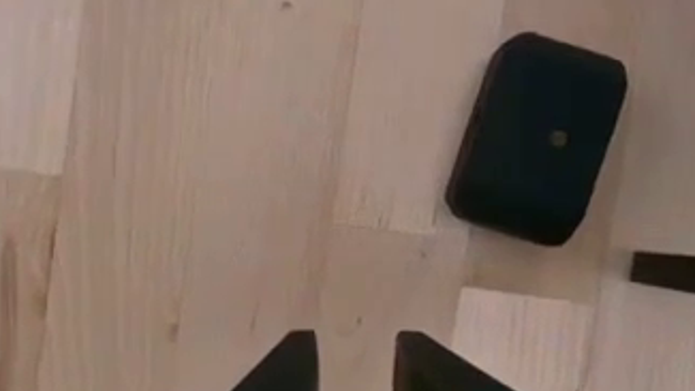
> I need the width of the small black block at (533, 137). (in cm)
4.2 centimetres, roughly.
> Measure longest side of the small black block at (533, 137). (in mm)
Probably 63 millimetres.
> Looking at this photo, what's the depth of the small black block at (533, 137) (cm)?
The small black block at (533, 137) sits about 21.3 centimetres away.
